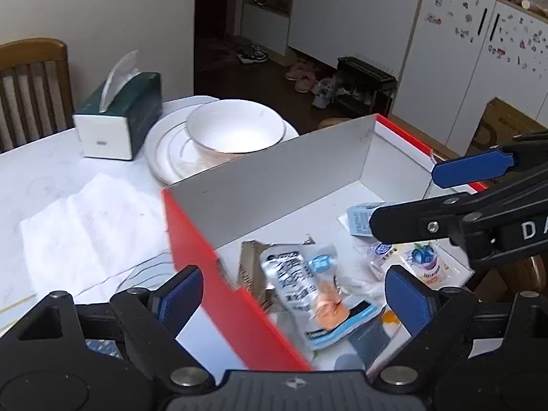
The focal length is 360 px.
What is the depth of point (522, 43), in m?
1.382
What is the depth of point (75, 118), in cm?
42.2
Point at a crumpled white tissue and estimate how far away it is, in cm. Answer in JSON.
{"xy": [79, 230], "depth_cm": 35.9}
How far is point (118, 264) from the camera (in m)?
0.341
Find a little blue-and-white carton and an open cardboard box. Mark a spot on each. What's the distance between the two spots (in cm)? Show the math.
Little blue-and-white carton: pixel (359, 218), depth: about 40.2 cm
Open cardboard box: pixel (222, 287), depth: about 25.1 cm
Gap across the image: about 13.1 cm
Depth gap = 40.2 - 25.1 = 15.1 cm
Distance = sqrt(gap across the image^2 + depth gap^2) = sqrt(13.1^2 + 15.1^2) = 20.0 cm
